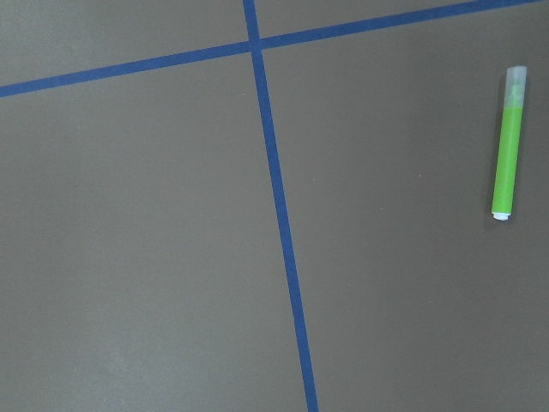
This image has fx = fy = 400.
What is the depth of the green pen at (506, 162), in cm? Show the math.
Physical size: about 13.5 cm
Edge pixels: (500, 219), (517, 66)
Apparent size = sqrt((517 - 500)^2 + (219 - 66)^2) = 154 px
Distance from the camera = focal length * physical size / apparent size = 400 * 13.5 / 154 = 35.1 cm
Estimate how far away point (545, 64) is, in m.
0.356
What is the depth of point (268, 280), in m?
0.379
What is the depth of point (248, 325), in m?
0.383
